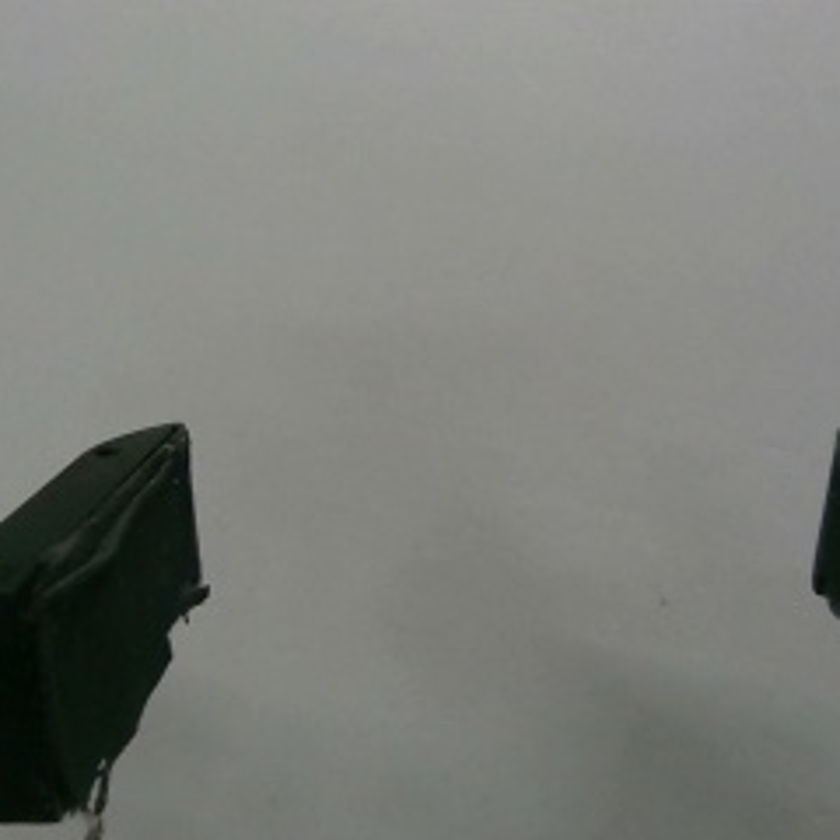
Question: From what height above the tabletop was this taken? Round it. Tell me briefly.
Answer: The camera is 13 cm above the tabletop.

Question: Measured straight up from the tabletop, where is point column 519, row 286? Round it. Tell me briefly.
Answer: Point column 519, row 286 is 0 cm above the tabletop.

